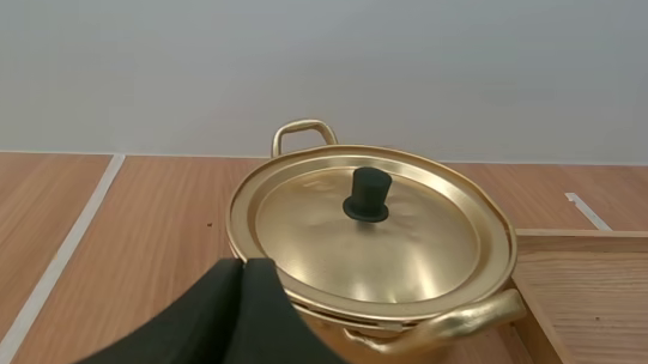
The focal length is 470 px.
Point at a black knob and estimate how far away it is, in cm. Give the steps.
Location: (365, 205)
Edges: (362, 220), (378, 170)
Apparent size = √((378 - 362)² + (220 - 170)²) = 52 px
Actual size ≈ 3.1 cm
Distance from the camera = focal length × actual size / apparent size = 470 × 3.1 / 52 = 28.0 cm
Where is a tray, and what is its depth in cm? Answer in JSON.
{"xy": [594, 289], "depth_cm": 32.7}
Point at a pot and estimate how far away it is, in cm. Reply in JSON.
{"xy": [392, 250], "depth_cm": 25.3}
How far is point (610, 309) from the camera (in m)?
0.310
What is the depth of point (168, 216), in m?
0.397
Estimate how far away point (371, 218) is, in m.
0.272
